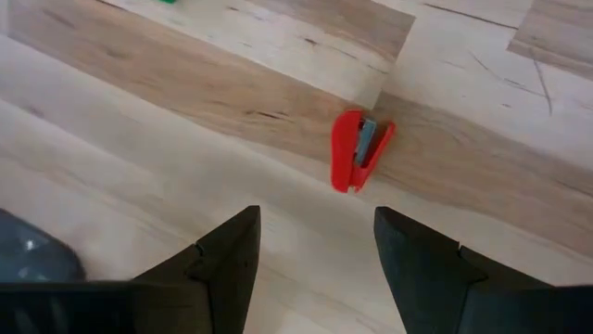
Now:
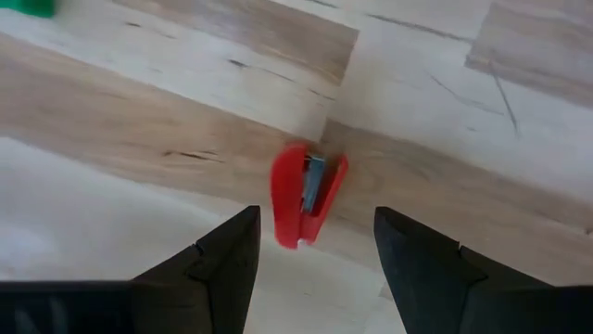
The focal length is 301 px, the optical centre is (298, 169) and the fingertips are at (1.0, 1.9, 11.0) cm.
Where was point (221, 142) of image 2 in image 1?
[293, 105]
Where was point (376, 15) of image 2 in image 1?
[432, 4]
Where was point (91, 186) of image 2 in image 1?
[187, 135]
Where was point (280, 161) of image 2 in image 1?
[339, 123]
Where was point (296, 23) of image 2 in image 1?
[361, 10]
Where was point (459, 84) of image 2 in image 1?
[499, 65]
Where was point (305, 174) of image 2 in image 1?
[359, 133]
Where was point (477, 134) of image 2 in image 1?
[511, 110]
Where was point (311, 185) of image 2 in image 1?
[363, 143]
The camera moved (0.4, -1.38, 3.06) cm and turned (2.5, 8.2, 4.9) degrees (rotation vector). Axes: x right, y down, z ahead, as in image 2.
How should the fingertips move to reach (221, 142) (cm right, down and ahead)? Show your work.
Same point in image 1: (293, 105)
Lens distortion: small
Without the rotation = (293, 105) rotated by (-2.5, -8.2, -4.9) degrees = (245, 120)
Parallax in x = 245 - 221 = 24 px
Pixels from centre = 245 - 298 = -53 px
Depth = (focal length * move right - pixels from centre * move ahead) / parallax = (301 * 0.4 - (-53) * 3.06) / 24 = (120.4 - (-162.18)) / 24 = 282.58 / 24 = 11.8 cm
Right of the camera = (x - centre x) * depth / focal length = (221 - 298) * 11.8 / 301 = -3.0 cm
Down from the camera = (y - centre y) * depth / focal length = (142 - 169) * 11.8 / 301 = -1.1 cm
From the fingertips = (right, down, depth) - fingertips = (-3.0, -1.1, 11.8) - (1.0, 1.9, 11.0) = (-4.0, -3.0, 0.8) cm
If I closed now, would that point be between the fingertips? no
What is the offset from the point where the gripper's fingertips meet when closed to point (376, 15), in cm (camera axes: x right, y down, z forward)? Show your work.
Same point in image 1: (432, 4)
Lens distortion: small
Without the rotation = (432, 4) rotated by (-2.5, -8.2, -4.9) degrees = (368, 20)
Parallax in x = 368 - 376 = -8 px, too small to triangulate
Estimated depth ≈ 10.7 cm
Right of the camera = (x - centre x) * depth / focal length = (376 - 298) * 10.7 / 301 = 2.8 cm
Down from the camera = (y - centre y) * depth / focal length = (15 - 169) * 10.7 / 301 = -5.5 cm
From the fingertips = (right, down, depth) - fingertips = (2.8, -5.5, 10.7) - (1.0, 1.9, 11.0) = (1.8, -7.4, -0.3) cm
If I closed now, would that point be between the fingertips? no
